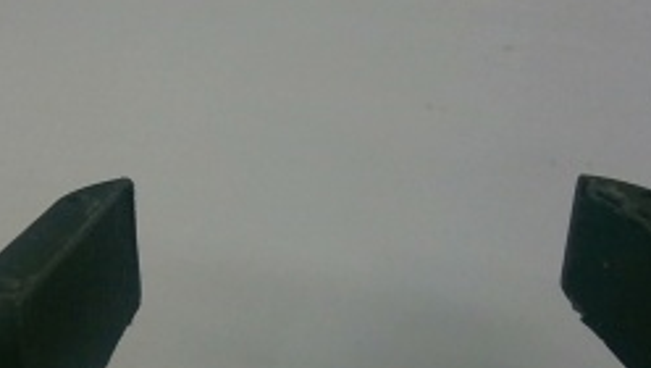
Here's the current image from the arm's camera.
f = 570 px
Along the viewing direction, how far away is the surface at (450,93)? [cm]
23.6 centimeters

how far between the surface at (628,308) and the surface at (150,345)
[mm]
136 millimeters

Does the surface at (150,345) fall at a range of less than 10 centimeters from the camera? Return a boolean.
false

